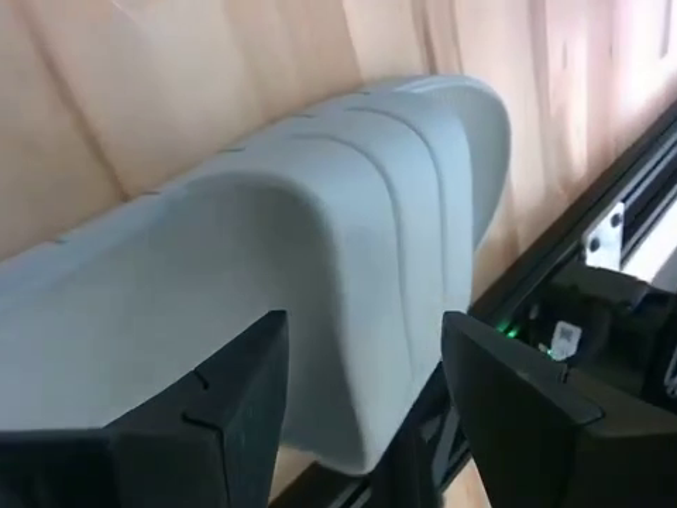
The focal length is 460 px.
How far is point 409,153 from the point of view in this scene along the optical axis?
0.427 feet

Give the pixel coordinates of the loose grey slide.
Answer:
[306,268]

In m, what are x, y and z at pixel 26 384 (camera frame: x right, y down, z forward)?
(-0.080, 0.033, 0.116)

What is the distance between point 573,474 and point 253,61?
131 mm

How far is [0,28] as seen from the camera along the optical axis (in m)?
0.10

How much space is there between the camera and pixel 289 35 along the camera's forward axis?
145mm

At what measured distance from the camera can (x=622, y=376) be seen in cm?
23.3

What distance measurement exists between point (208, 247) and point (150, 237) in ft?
0.05

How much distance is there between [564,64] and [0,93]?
25.5cm

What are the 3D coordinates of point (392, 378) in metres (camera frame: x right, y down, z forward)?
(0.017, 0.040, 0.146)

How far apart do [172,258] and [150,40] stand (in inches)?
2.30

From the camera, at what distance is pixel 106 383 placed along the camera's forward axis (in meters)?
0.13

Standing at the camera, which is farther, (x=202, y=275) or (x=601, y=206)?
(x=601, y=206)

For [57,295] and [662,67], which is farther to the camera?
[662,67]

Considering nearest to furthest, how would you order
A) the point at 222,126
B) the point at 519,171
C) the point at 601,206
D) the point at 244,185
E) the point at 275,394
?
the point at 275,394, the point at 244,185, the point at 222,126, the point at 519,171, the point at 601,206

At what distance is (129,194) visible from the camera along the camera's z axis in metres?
0.13

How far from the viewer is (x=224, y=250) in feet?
0.41

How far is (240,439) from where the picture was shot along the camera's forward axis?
0.07 metres
